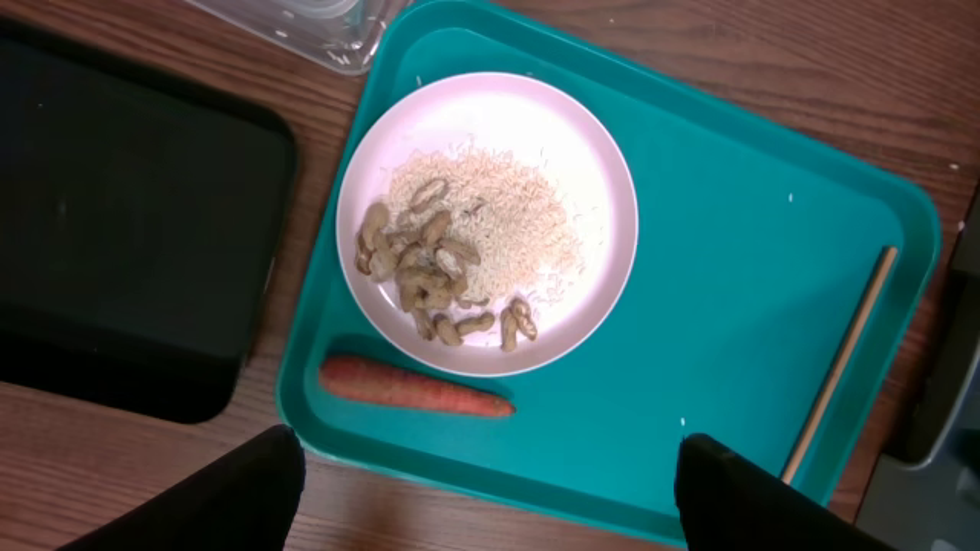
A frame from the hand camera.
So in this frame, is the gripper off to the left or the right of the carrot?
right

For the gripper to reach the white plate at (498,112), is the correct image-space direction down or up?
up

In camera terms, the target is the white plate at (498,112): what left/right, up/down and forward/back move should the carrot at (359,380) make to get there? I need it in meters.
0.085 to the right, then 0.165 up, then 0.003 forward

